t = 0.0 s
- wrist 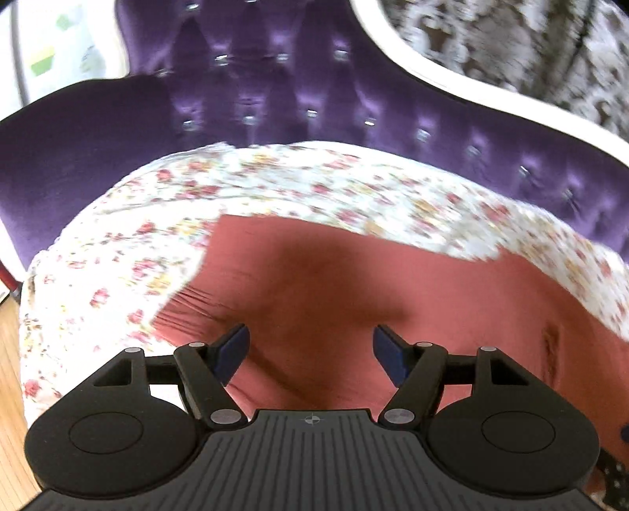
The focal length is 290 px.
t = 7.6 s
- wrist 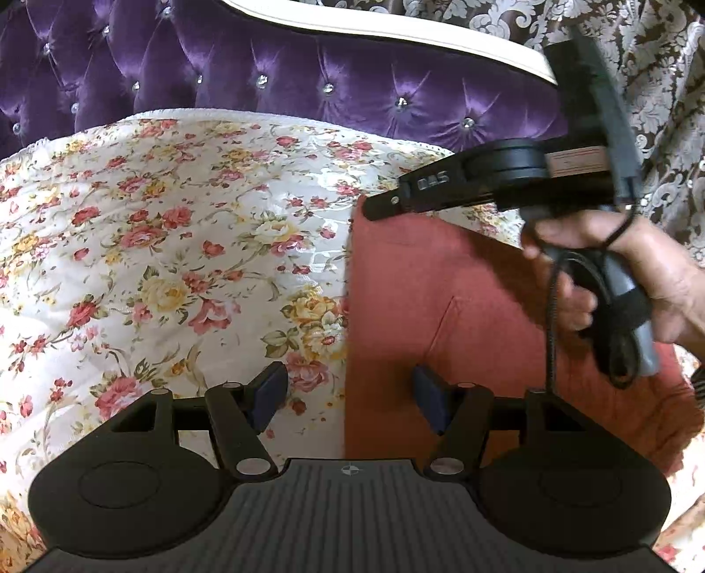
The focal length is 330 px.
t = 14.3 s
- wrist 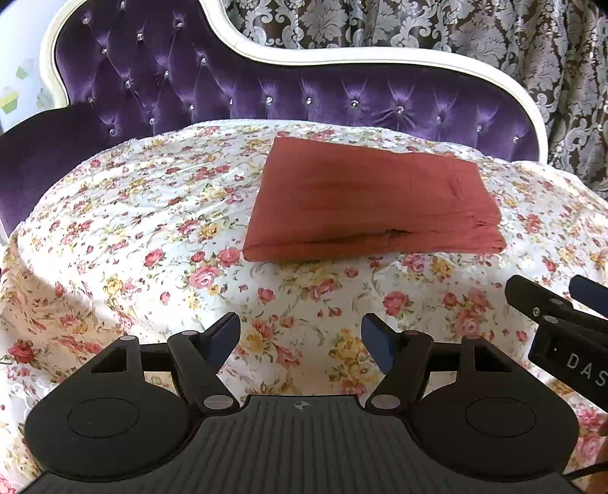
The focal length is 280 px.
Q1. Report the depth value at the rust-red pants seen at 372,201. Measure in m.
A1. Around 0.304 m.

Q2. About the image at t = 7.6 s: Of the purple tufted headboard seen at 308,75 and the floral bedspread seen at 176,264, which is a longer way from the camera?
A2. The purple tufted headboard.

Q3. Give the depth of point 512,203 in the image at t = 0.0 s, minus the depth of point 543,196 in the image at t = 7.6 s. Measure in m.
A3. 0.261 m.

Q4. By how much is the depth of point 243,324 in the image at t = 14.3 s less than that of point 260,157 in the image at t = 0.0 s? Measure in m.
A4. 0.190 m.

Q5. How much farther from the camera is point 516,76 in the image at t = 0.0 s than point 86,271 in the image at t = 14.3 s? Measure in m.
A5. 0.075 m.

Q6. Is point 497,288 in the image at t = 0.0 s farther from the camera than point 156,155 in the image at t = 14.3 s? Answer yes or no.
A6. No.

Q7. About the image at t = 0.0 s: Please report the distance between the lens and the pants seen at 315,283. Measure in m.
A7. Around 0.229 m.

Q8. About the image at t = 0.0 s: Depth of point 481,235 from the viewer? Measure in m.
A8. Around 0.328 m.

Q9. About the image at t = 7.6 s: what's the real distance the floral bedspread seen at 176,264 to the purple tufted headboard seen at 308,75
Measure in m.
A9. Around 0.331 m.

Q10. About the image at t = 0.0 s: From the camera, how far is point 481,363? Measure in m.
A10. Around 0.079 m.

